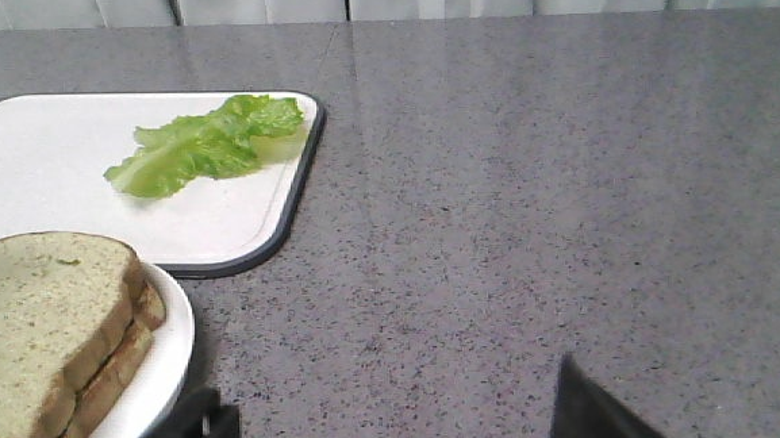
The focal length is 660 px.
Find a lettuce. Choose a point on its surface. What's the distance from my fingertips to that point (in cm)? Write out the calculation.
Where the fingertips would meet: pixel (395, 432), depth ≈ 11.7 cm
Lettuce: pixel (183, 150), depth ≈ 49.5 cm
Forward = object depth − fingertip depth = 49.5 − 11.7 = 37.8 cm
Right of the fingertips ≈ -14.8 cm
Down from the fingertips ≈ -10.5 cm
Total distance = √(forward² + right² + down²) = √(37.8² + (-14.8)² + (-10.5)²) = 41.9 cm
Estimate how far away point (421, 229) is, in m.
0.438
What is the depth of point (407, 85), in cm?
60.4
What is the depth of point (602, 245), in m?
0.413
